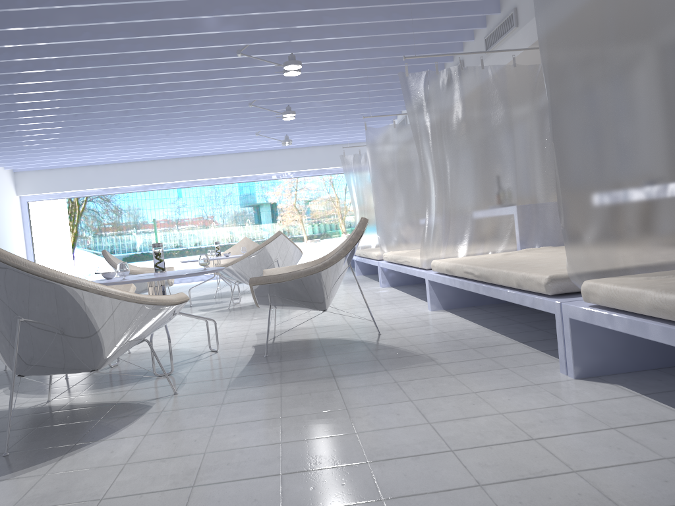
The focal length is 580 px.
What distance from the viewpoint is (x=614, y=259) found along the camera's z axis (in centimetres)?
235

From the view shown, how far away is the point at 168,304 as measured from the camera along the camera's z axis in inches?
97.5

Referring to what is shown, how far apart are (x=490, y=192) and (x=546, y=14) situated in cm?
239

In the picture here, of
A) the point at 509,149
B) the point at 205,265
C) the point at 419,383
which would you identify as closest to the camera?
the point at 419,383

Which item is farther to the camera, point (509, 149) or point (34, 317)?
point (509, 149)

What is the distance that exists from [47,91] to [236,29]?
251cm

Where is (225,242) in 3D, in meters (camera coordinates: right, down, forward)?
(-2.55, -0.25, 13.29)

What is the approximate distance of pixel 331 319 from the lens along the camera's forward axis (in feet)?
15.2

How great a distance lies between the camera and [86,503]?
1602 mm

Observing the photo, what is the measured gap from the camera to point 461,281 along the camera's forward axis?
12.0ft

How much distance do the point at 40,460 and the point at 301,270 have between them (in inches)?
64.9

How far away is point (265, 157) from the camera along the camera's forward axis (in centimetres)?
1157

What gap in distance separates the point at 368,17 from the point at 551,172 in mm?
2027

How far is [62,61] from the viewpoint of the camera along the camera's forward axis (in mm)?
5451

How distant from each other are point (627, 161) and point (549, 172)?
2.35 metres

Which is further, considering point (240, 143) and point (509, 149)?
point (240, 143)

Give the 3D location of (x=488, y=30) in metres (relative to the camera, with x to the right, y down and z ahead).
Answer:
(1.41, -2.07, 5.44)

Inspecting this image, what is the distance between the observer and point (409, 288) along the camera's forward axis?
6.31m

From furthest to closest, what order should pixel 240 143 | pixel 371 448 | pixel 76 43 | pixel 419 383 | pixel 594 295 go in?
pixel 240 143
pixel 76 43
pixel 419 383
pixel 594 295
pixel 371 448

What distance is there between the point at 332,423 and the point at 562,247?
9.14ft

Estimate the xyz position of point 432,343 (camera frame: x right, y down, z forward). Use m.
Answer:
(0.53, 0.51, 3.29)

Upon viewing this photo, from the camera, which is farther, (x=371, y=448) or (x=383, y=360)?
(x=383, y=360)

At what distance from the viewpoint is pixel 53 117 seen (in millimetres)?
7455
